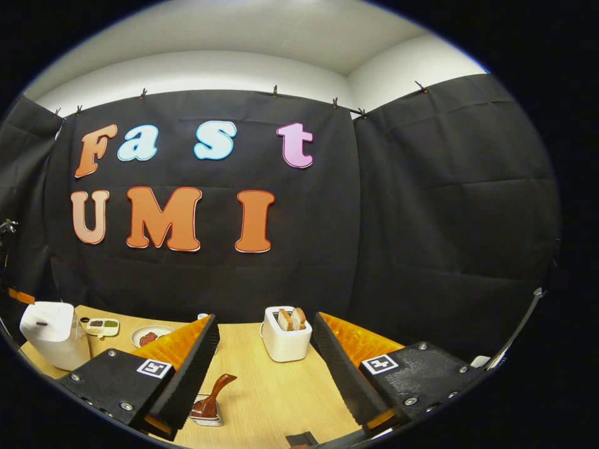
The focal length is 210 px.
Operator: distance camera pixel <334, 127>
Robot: About 978 mm.
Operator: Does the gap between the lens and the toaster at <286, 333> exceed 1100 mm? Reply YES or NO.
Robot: NO.
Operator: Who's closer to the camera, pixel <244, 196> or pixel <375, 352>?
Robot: Pixel <375, 352>.
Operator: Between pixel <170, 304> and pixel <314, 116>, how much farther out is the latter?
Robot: About 233 mm.
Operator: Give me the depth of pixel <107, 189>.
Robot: About 571 mm.
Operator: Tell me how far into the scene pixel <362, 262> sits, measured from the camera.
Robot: About 938 mm.
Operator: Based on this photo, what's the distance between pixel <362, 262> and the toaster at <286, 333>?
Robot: About 588 mm.
